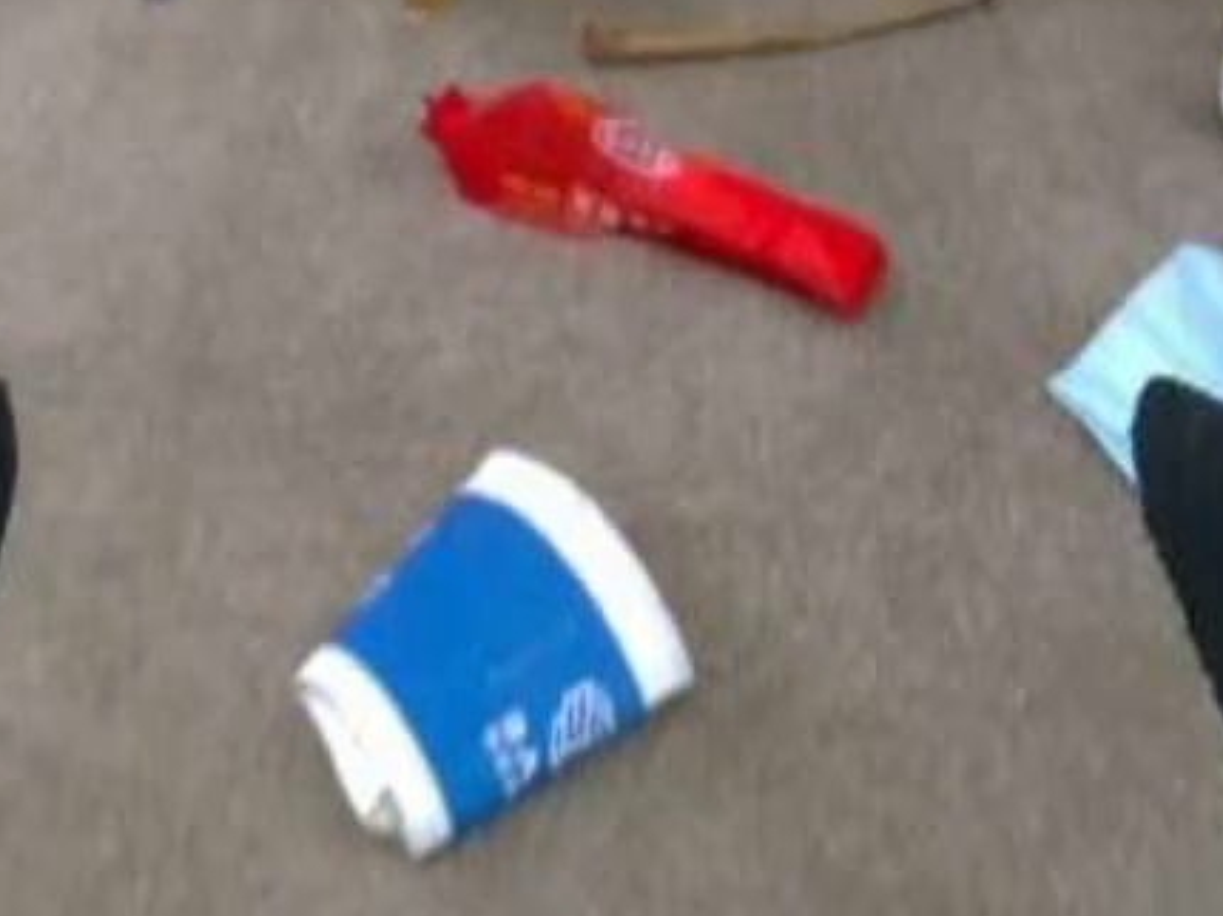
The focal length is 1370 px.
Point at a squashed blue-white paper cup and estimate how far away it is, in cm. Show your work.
Position in the image: (519, 641)
Endpoints: (328, 755), (626, 546)
Apparent span = sqrt((626 - 328)^2 + (755 - 546)^2) = 364 px
Actual span: about 12.3 cm
Distance = focal length * actual span / apparent span = 1370 * 12.3 / 364 = 46.3 cm
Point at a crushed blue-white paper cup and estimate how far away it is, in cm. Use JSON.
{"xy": [1210, 328], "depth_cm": 55.9}
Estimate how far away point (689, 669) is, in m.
0.49
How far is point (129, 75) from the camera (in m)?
0.80
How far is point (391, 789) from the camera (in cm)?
46.6
